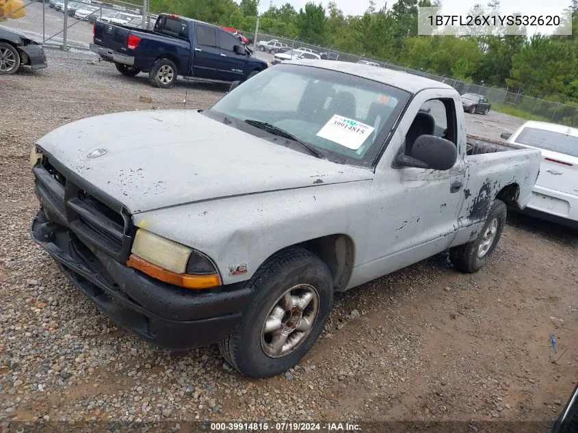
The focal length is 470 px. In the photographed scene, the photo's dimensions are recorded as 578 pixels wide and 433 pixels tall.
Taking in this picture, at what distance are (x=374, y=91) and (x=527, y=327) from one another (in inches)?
101

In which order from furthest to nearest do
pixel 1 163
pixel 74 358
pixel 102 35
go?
pixel 102 35
pixel 1 163
pixel 74 358

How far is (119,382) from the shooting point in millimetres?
2639

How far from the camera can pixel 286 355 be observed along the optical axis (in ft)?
9.61

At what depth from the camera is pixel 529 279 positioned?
17.5ft

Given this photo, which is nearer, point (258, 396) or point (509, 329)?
point (258, 396)

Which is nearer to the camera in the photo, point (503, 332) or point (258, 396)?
point (258, 396)

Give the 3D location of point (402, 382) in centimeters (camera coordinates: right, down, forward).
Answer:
(77, 112, 316)

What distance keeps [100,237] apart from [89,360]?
79 cm

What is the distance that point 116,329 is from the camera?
119 inches

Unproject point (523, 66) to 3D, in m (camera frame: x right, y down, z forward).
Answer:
(23.95, -15.29, 47.75)

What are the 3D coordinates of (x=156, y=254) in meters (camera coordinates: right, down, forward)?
(-0.62, 0.18, 2.21)

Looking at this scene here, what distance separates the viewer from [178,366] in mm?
2854

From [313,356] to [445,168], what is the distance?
156cm

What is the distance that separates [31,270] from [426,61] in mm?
60574

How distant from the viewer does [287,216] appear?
98.7 inches

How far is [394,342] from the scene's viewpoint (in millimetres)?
3580

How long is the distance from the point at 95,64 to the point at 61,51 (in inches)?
82.0

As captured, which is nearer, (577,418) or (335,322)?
(577,418)

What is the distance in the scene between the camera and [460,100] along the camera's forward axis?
4047mm

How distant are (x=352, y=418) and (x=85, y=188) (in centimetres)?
199

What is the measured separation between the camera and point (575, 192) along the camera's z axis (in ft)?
20.8

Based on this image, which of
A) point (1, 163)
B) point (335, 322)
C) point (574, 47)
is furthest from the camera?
point (574, 47)
